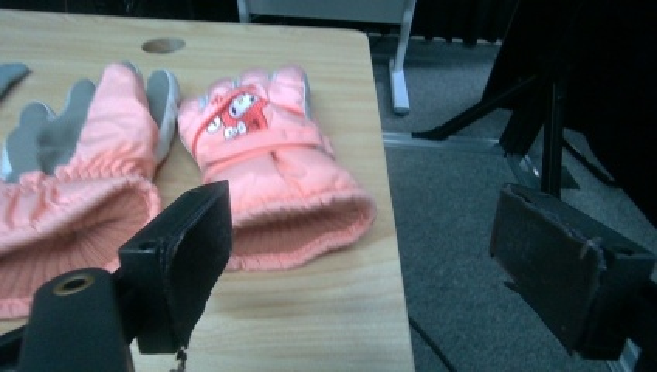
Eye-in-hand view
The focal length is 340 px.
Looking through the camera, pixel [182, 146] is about 10.5 inches away.
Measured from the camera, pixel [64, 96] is 12.3 inches away.
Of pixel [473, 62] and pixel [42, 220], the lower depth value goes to pixel [42, 220].
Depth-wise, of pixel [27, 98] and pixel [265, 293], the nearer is pixel [265, 293].
